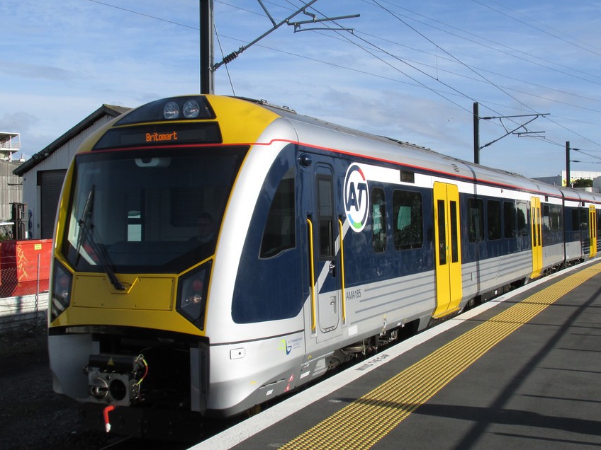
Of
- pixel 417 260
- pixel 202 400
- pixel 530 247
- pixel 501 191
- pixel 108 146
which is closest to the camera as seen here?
pixel 202 400

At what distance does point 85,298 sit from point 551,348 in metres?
5.73

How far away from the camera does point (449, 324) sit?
1005 centimetres

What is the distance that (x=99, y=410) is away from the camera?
561 cm

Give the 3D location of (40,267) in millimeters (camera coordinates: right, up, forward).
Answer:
(-6802, -1105, 16948)

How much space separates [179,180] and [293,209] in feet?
3.58

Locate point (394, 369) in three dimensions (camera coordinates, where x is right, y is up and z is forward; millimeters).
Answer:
(1043, -1609, 7147)

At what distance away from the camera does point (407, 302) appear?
907 cm

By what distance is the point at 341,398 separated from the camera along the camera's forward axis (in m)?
6.04

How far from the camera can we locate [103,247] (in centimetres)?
587

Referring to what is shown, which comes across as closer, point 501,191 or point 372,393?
point 372,393

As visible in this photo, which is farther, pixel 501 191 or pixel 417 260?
pixel 501 191

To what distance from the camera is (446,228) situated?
35.6 ft

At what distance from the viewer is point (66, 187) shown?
6373 millimetres

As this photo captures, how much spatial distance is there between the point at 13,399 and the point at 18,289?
7.40 metres

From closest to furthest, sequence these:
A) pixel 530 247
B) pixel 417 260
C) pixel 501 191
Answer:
pixel 417 260, pixel 501 191, pixel 530 247

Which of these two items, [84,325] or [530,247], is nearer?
[84,325]

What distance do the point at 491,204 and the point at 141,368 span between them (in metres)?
10.1

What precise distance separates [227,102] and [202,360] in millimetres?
2498

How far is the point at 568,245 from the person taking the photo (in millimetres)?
23267

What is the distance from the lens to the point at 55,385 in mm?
5941

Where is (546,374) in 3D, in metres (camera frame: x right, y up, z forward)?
(2.63, -1.60, 6.87)

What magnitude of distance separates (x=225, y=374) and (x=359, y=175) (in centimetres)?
333
